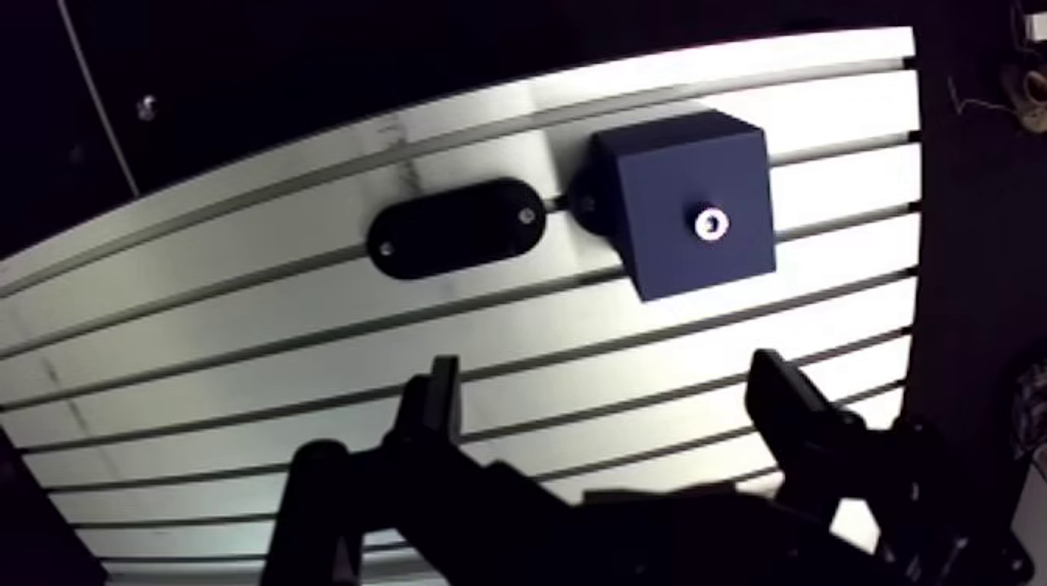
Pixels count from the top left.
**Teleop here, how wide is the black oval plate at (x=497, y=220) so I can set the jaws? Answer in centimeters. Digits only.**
4.4

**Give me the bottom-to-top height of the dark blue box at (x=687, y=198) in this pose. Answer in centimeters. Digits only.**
7.8

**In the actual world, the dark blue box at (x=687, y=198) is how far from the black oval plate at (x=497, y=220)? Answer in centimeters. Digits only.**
11.0

